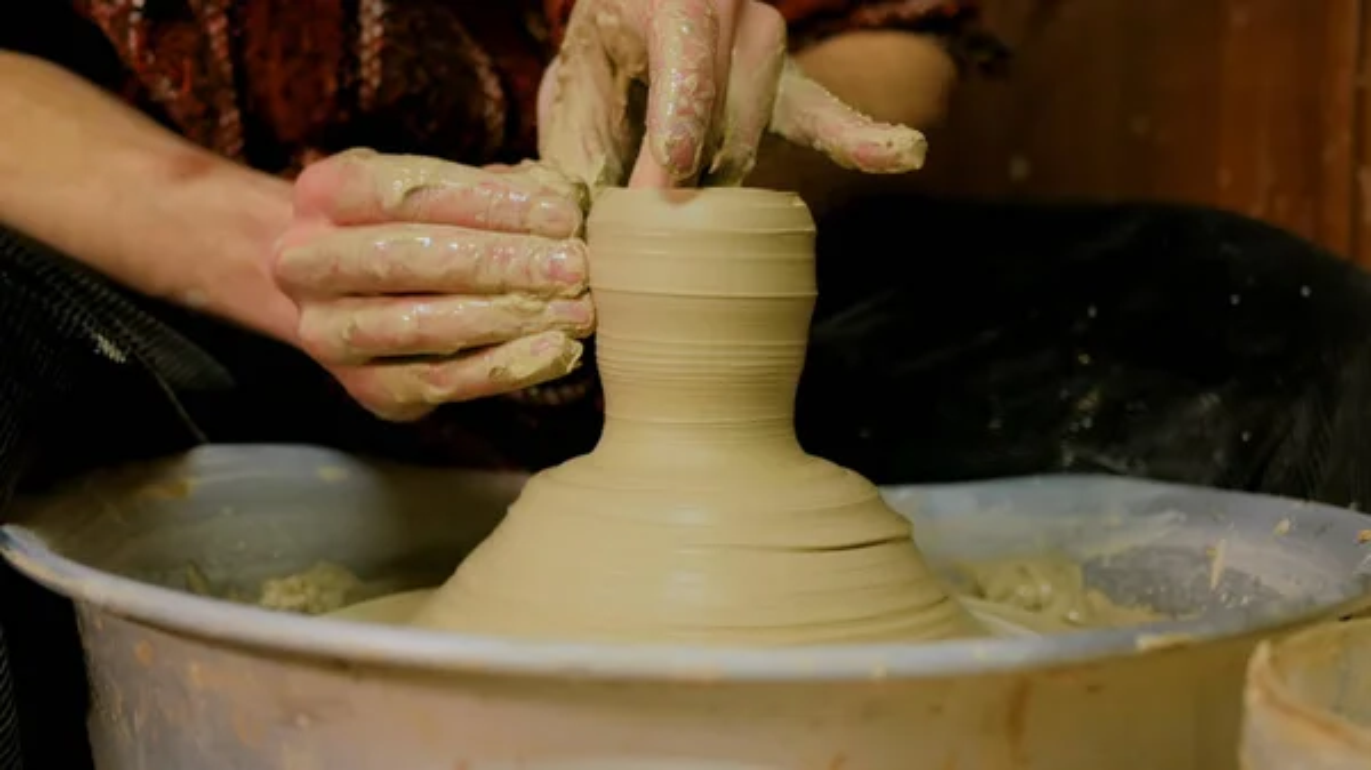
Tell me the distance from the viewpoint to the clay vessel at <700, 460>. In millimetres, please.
Around 907 mm.

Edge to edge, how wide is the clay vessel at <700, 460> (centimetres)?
Around 17.0 cm.

